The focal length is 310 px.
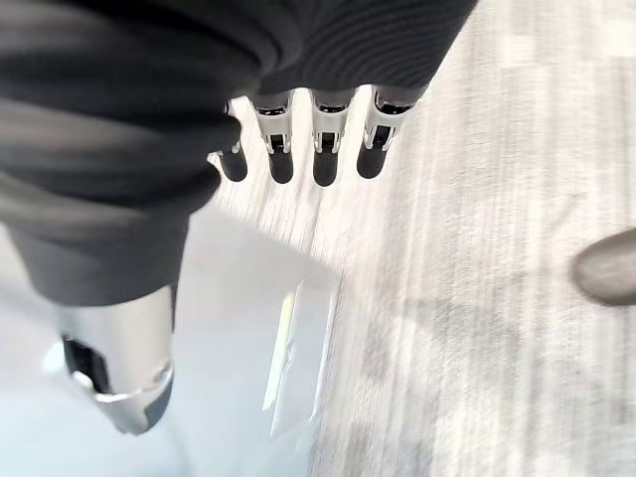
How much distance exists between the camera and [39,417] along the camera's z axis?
124mm

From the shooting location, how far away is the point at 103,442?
14.3cm

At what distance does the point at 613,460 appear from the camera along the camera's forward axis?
0.251 metres

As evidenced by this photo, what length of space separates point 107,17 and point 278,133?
0.384 feet

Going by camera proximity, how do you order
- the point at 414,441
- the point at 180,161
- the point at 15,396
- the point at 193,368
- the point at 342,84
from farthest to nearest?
1. the point at 414,441
2. the point at 193,368
3. the point at 15,396
4. the point at 342,84
5. the point at 180,161

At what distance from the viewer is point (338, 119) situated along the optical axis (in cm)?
13.5

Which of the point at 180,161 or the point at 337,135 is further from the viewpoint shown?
the point at 337,135

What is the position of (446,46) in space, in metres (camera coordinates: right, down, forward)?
(0.036, -0.052, 0.079)

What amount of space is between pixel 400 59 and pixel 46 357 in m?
0.165

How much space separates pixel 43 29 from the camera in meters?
0.036

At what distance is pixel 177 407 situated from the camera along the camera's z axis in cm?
18.2

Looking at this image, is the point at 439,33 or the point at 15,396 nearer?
the point at 439,33

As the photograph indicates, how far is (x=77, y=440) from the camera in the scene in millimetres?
133

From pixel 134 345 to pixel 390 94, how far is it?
0.325ft

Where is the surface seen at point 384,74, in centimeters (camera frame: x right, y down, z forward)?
(2.2, -4.8, 8.5)

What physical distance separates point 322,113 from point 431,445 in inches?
13.16

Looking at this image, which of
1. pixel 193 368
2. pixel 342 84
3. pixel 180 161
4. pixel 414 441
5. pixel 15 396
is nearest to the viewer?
pixel 180 161

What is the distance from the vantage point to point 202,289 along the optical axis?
197 mm

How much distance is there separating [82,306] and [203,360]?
159mm

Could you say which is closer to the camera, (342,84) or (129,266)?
(129,266)

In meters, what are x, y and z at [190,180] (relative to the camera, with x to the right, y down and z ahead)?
(-0.020, -0.013, 0.057)

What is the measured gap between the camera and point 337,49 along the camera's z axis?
2.90 inches

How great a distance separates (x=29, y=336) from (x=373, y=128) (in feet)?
0.543
